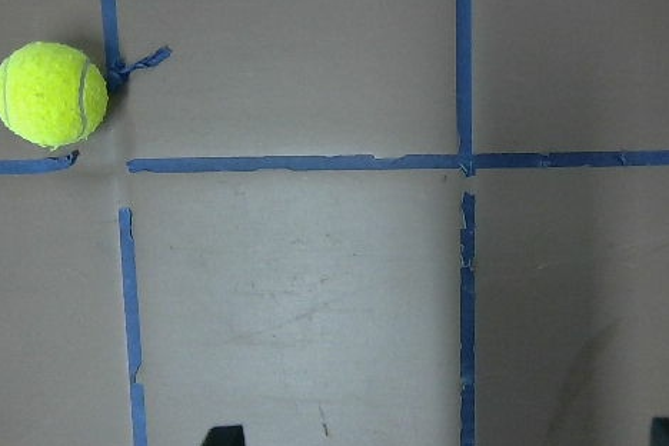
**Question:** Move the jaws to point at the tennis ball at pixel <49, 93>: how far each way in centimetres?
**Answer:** The move is 22.0 cm to the left and 9.8 cm up.

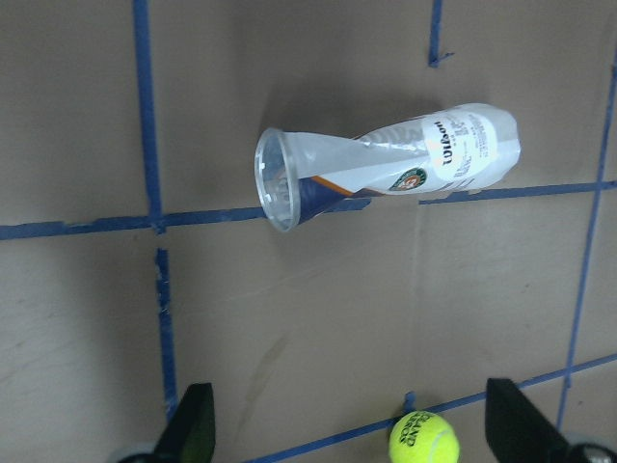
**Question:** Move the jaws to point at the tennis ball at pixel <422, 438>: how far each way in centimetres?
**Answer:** The move is 9.5 cm to the right and 16.9 cm down.

